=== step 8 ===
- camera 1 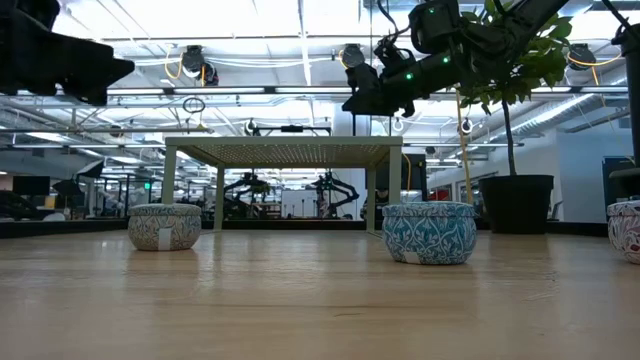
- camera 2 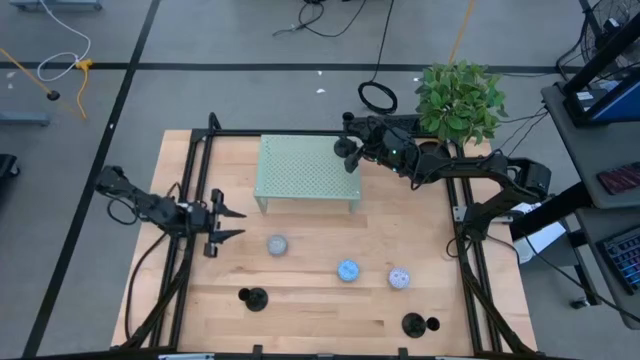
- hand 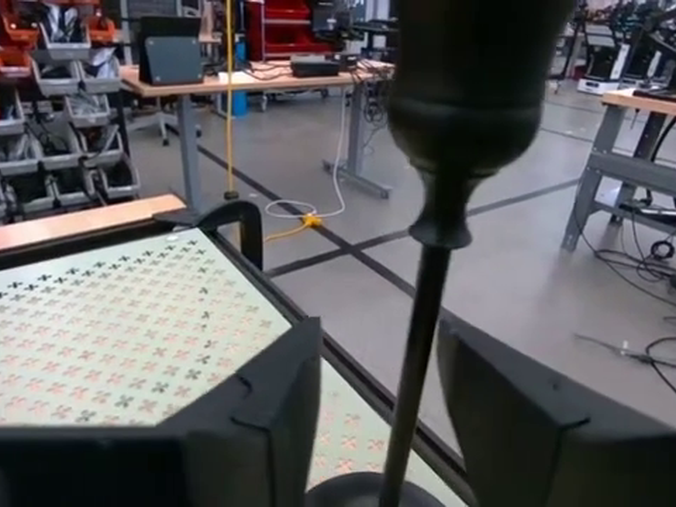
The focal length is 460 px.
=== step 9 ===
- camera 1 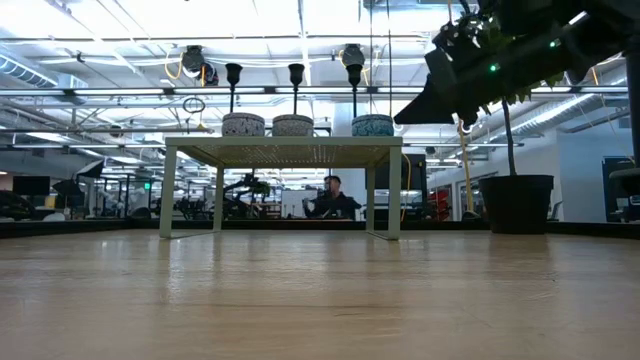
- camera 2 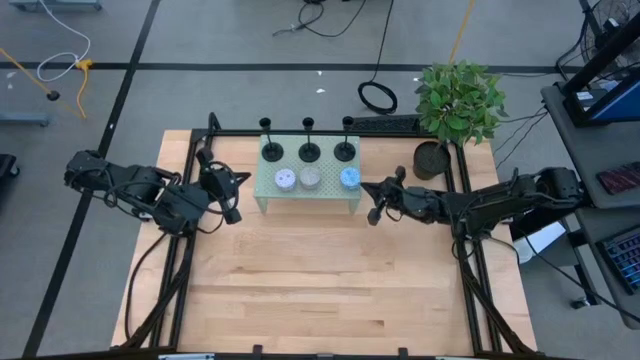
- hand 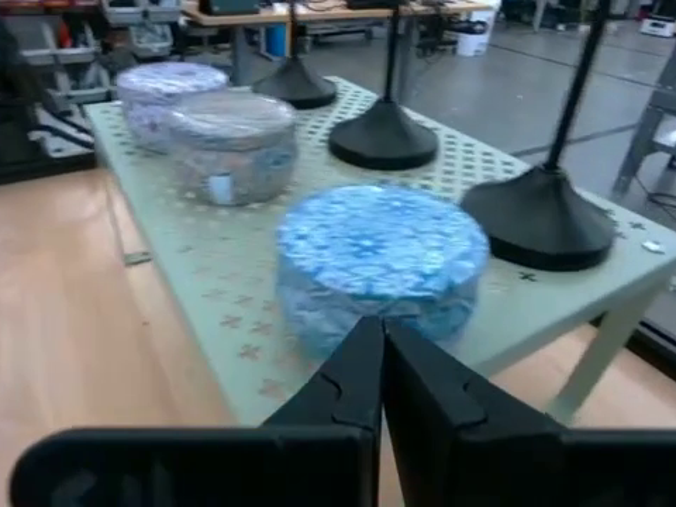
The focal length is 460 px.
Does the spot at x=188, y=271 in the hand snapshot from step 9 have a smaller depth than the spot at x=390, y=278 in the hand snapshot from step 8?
yes
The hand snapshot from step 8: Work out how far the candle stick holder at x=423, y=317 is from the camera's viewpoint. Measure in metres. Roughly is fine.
about 0.1 m
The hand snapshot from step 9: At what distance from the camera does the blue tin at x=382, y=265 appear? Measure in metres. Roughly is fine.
about 0.1 m
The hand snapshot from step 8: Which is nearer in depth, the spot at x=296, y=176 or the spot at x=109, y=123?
the spot at x=109, y=123
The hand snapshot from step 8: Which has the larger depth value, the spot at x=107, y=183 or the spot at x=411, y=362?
the spot at x=107, y=183
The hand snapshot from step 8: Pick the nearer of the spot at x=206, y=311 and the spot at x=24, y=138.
the spot at x=206, y=311
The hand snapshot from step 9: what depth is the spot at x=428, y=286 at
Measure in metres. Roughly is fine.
about 0.1 m
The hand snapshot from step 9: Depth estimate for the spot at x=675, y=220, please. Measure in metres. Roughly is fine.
about 2.3 m
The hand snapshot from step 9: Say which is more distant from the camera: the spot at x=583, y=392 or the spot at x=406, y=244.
the spot at x=583, y=392
